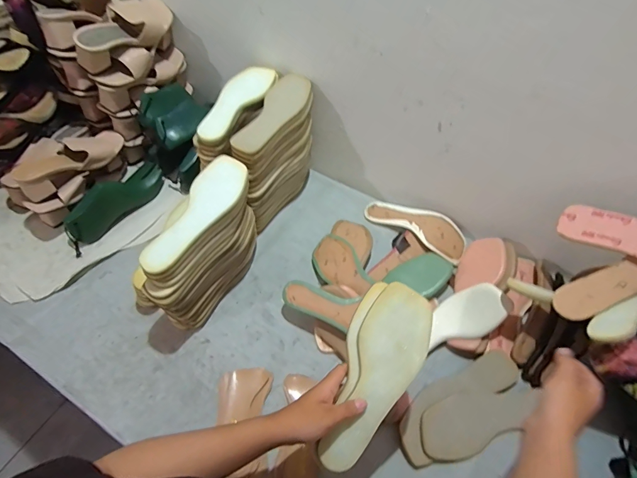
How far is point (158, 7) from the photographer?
31.38 inches

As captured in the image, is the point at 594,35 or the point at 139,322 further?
the point at 139,322

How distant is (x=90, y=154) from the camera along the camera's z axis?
0.73m

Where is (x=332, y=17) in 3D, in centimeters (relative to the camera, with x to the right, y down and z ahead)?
(2.2, -39.3, 66.2)

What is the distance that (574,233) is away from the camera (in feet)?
2.07

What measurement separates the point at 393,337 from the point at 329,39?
54.6 centimetres

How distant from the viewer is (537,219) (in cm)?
76.3

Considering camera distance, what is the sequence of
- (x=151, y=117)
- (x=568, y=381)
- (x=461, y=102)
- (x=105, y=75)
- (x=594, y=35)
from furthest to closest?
(x=151, y=117)
(x=105, y=75)
(x=461, y=102)
(x=594, y=35)
(x=568, y=381)

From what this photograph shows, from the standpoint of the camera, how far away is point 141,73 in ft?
2.58

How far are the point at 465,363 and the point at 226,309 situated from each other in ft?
1.47

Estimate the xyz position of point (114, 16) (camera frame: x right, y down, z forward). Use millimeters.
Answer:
(-435, -472, 753)

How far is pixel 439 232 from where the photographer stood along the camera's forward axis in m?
0.80

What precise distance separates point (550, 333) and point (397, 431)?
1.072 ft

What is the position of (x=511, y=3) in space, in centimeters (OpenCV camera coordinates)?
(27.2, -33.5, 55.3)

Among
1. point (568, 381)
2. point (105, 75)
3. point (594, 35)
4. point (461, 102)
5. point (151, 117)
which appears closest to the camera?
point (568, 381)

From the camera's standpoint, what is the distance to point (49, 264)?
0.71m

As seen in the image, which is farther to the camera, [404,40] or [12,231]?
[12,231]

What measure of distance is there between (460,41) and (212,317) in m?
0.63

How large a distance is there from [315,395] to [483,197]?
0.54 m

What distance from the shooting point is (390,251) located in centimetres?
80.8

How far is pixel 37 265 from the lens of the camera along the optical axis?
705 mm

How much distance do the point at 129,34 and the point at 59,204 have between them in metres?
0.38

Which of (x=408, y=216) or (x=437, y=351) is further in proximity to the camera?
(x=408, y=216)
